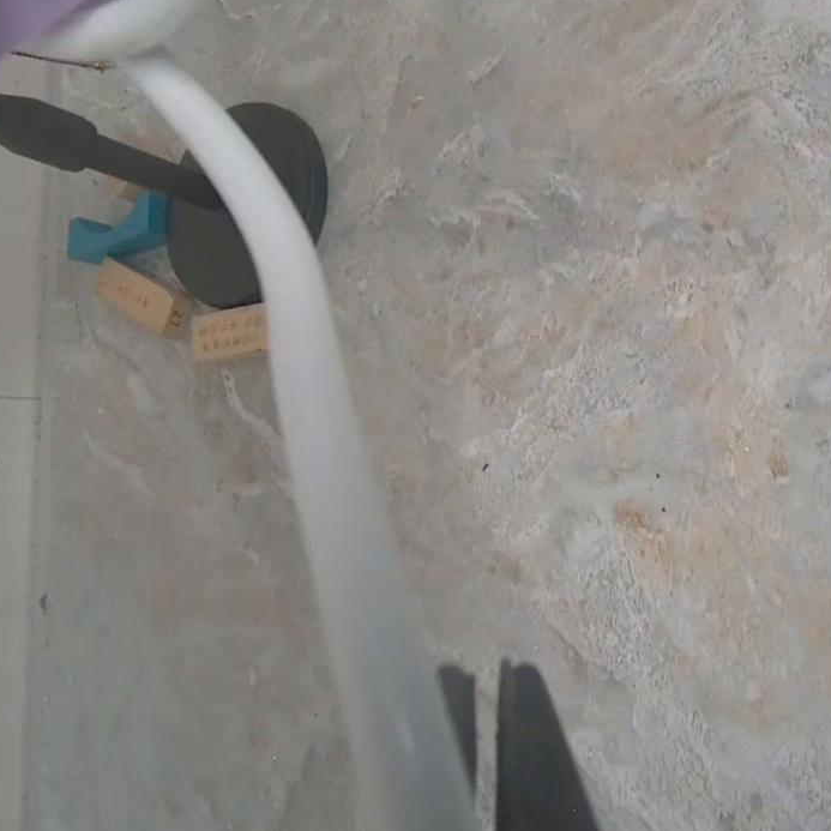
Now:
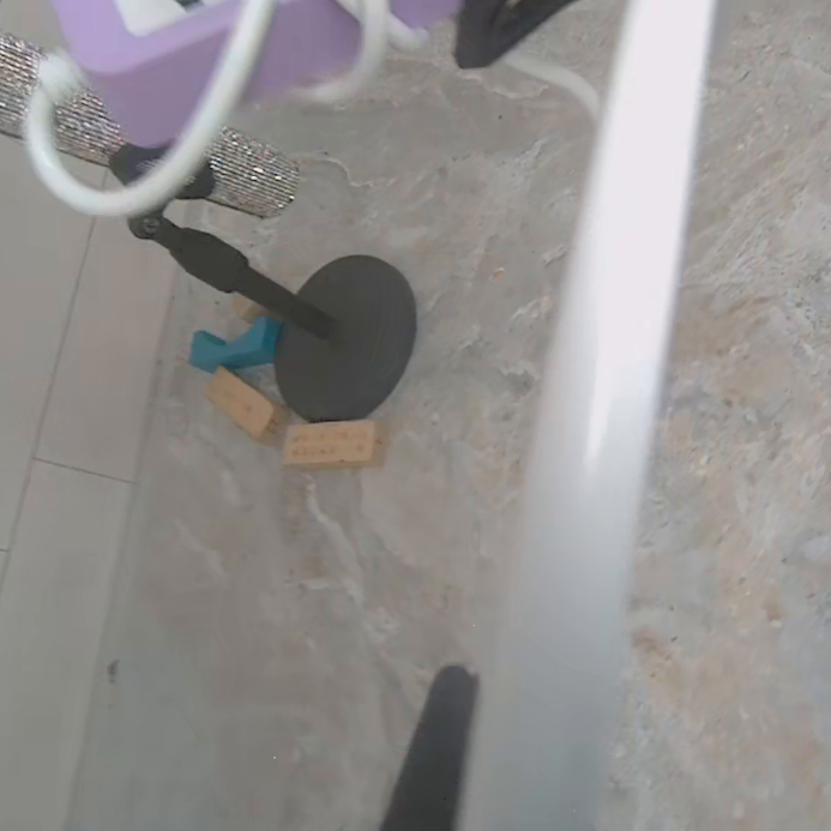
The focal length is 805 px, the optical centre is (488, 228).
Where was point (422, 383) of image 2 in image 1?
[342, 247]
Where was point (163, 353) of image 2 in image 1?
[45, 247]
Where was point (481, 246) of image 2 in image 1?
[392, 73]
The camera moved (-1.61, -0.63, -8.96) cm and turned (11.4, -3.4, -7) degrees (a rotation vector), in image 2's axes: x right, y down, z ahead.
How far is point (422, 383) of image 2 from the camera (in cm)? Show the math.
Match in image 1: (342, 247)
Lens distortion: small, but non-square pixels can throw off triangulation
Depth ≈ 51.4 cm
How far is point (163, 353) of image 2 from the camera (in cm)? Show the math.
Match in image 1: (45, 247)
Lens distortion: small, but non-square pixels can throw off triangulation
Depth ≈ 65.6 cm
